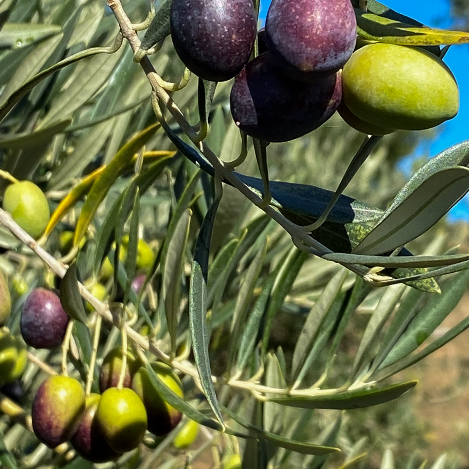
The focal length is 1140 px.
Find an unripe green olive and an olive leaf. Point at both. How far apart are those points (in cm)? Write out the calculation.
Unripe green olive: pixel (399, 87), depth: about 22.2 cm
Olive leaf: pixel (346, 398), depth: about 27.6 cm
Offset in the image plane: about 7.1 cm
Depth offset = 27.6 - 22.2 = 5.4 cm
Total distance = sqrt(offset in the image plane^2 + depth offset^2) = sqrt(7.1^2 + 5.4^2) = 8.9 cm
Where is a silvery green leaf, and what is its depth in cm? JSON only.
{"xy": [201, 307], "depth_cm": 24.0}
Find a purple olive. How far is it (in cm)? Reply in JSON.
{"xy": [213, 23], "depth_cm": 21.5}
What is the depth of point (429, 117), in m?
0.227
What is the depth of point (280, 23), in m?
0.217
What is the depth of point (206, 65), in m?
0.218
